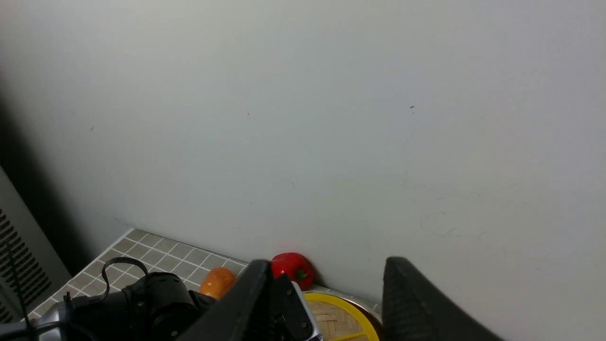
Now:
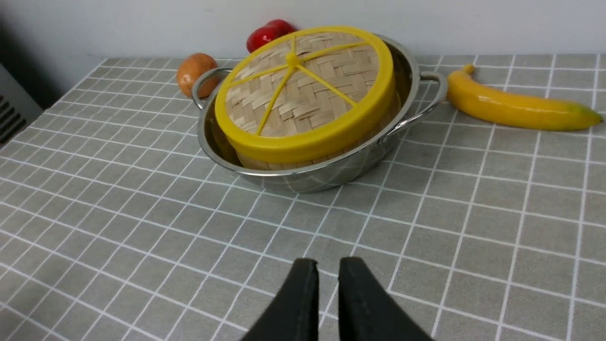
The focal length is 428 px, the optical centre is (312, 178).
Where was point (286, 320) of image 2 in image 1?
on the gripper
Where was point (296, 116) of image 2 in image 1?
out of view
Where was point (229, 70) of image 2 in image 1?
hidden
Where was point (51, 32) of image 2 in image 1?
[87, 199]
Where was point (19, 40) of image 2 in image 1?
[52, 193]
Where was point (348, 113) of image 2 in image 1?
out of view
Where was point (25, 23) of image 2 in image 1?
[63, 185]
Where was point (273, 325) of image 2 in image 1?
on the gripper
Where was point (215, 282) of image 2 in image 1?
out of view
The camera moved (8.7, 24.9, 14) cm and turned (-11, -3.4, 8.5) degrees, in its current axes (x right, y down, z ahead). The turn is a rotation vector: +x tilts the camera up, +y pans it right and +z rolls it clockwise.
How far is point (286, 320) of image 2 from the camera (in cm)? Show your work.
Same point in image 1: it moves with the camera, so can't triangulate
Depth by eye: about 8.3 cm
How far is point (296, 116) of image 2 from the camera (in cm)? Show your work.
Same point in image 1: out of view, so can't triangulate
Depth by eye: about 45.5 cm
